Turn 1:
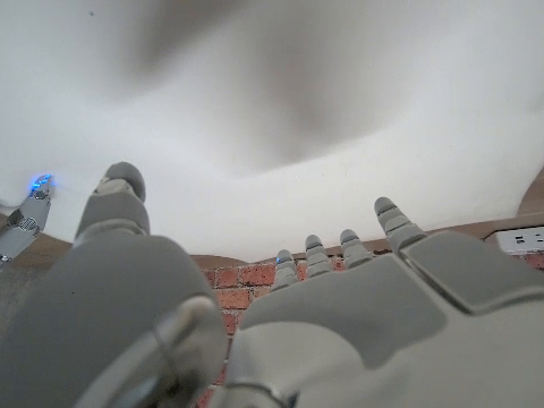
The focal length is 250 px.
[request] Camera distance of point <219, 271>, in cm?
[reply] 90.9
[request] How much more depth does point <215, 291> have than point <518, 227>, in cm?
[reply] 35.0
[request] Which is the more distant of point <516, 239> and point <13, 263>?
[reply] point <13, 263>
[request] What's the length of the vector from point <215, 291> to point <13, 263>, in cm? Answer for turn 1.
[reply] 59.0
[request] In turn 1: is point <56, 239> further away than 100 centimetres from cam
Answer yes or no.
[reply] No.
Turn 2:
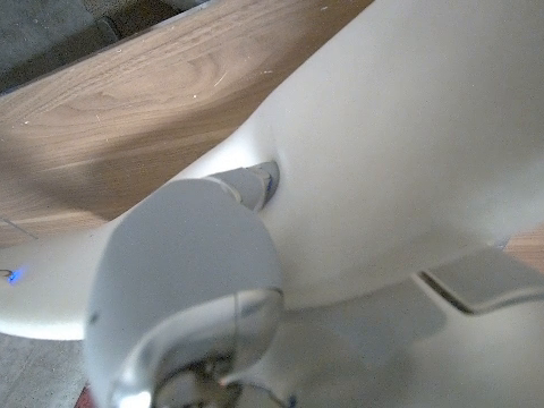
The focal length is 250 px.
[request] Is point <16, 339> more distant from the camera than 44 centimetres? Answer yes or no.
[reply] Yes.
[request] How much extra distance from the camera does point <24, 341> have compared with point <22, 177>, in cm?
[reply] 35.2
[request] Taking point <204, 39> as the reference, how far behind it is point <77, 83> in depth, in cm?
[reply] 6.5
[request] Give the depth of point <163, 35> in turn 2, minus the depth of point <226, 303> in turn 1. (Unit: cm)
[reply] -60.8
